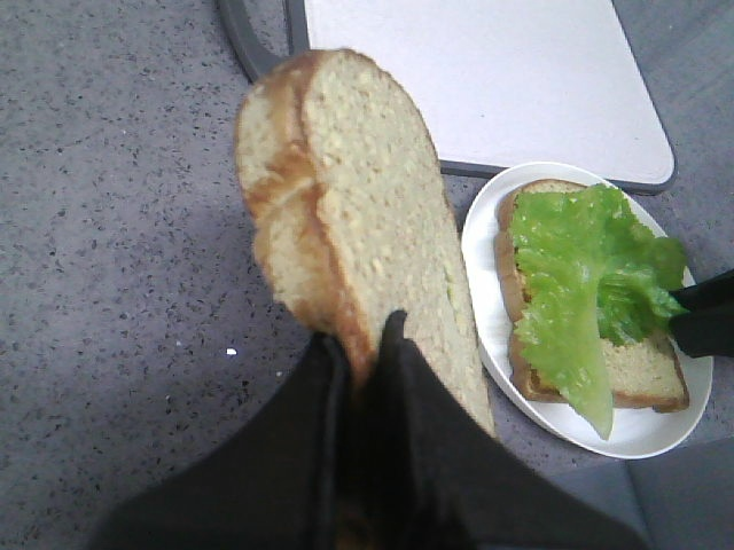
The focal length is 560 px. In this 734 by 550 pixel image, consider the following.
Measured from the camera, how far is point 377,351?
11.3 cm

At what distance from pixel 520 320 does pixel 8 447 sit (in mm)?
237

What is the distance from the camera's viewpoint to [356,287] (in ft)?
0.369

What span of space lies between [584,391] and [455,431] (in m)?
0.216

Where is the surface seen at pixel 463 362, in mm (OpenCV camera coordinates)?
(27, 32, 159)

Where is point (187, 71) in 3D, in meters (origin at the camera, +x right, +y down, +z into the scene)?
(-0.100, -0.099, 0.314)

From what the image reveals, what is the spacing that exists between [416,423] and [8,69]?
0.932 ft

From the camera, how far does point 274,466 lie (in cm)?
6.9

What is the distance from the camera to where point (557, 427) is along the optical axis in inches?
12.03

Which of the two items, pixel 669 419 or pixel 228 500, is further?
pixel 669 419

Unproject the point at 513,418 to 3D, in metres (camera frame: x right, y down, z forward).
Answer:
(0.078, 0.090, 0.302)

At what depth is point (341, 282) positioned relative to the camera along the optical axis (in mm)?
110

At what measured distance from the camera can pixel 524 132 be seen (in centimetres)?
40.0

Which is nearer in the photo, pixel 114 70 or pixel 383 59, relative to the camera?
pixel 114 70

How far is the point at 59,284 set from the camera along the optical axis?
0.793 feet

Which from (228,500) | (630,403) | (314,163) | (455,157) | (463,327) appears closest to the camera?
(228,500)

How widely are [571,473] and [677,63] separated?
1.391 ft

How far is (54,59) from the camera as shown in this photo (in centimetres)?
28.4

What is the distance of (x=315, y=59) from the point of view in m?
0.127

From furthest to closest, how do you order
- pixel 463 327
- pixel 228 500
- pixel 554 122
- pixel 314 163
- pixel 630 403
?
1. pixel 554 122
2. pixel 630 403
3. pixel 463 327
4. pixel 314 163
5. pixel 228 500

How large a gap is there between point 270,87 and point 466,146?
0.267m

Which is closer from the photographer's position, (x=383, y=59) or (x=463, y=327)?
(x=463, y=327)

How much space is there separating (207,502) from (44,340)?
20.6 centimetres
